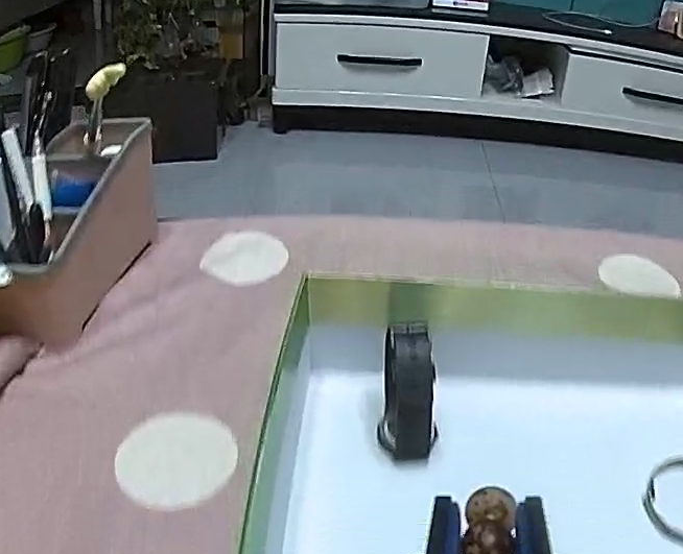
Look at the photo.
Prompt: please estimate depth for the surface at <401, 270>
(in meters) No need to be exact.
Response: ~0.50 meters.

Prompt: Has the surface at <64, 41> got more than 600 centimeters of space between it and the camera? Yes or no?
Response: No.

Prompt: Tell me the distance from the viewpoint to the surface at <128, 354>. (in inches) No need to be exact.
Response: ~17 inches.

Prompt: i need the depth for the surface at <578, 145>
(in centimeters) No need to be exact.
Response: ~189 centimeters.

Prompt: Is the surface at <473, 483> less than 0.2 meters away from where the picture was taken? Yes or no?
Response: No.

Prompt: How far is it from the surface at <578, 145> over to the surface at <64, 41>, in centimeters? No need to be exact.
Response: ~278 centimeters.

